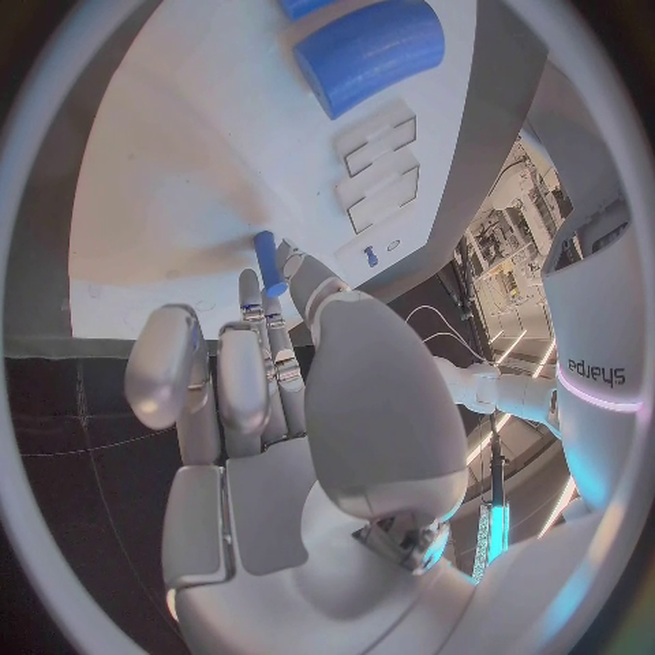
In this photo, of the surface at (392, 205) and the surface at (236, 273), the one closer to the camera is the surface at (392, 205).
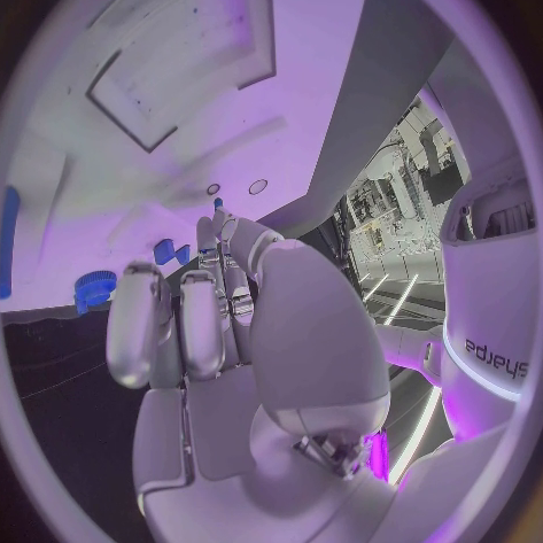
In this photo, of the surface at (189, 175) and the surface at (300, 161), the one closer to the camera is the surface at (189, 175).
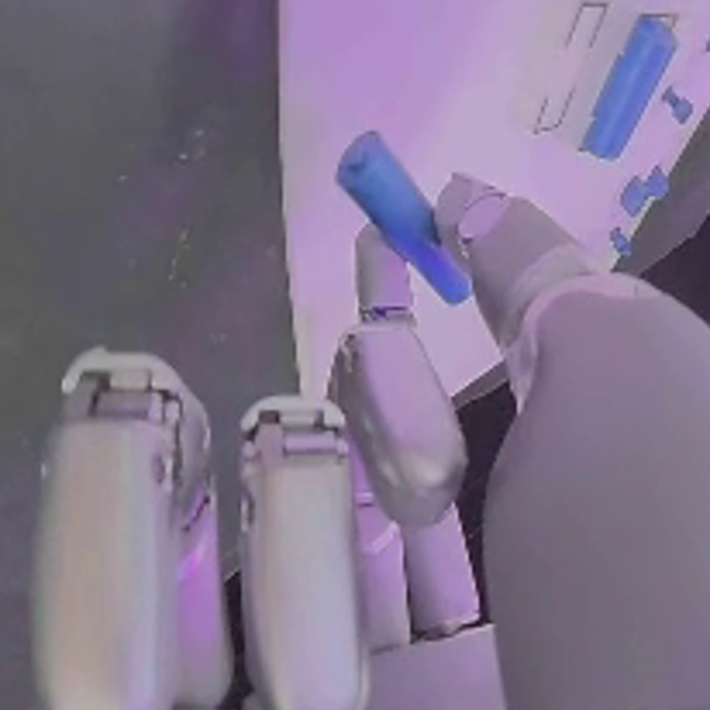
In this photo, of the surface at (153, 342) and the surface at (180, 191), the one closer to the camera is the surface at (180, 191).
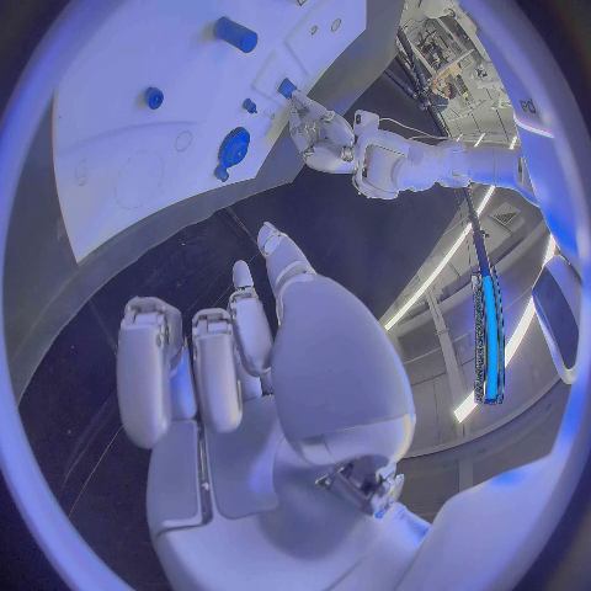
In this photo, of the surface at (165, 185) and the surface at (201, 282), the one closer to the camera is the surface at (165, 185).
